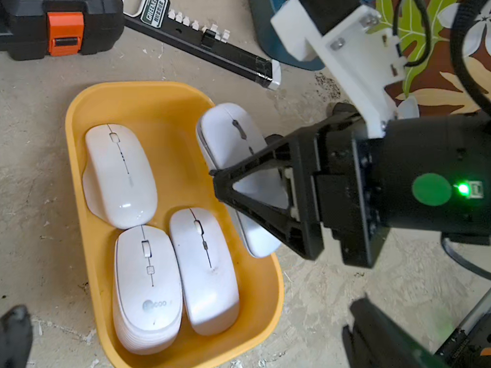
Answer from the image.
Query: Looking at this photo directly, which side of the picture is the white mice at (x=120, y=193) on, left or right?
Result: left
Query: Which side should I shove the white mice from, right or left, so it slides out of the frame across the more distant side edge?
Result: left
